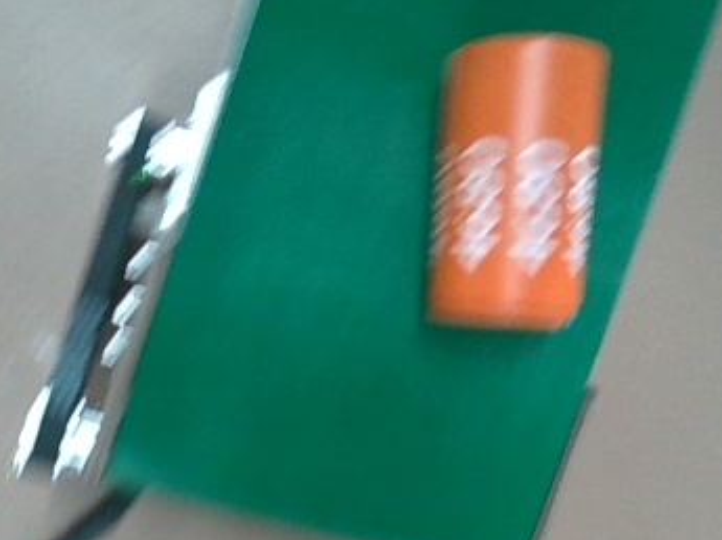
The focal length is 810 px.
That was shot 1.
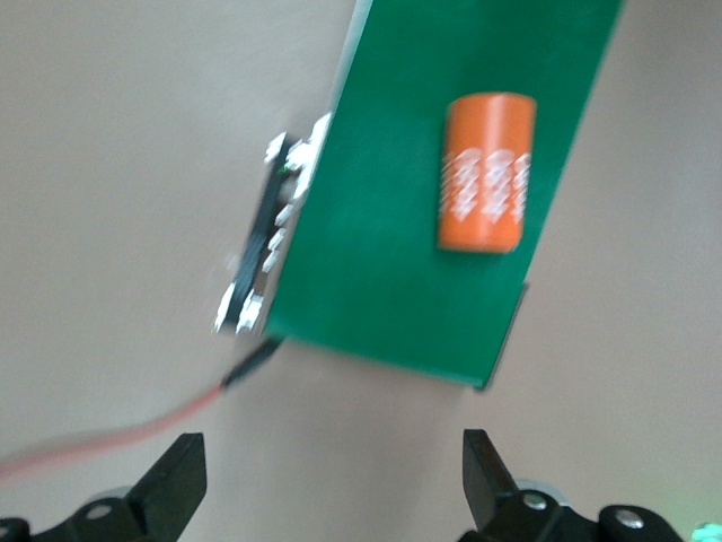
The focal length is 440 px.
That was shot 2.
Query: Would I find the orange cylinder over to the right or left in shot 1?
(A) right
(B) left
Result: A
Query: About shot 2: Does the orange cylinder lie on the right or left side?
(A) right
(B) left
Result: A
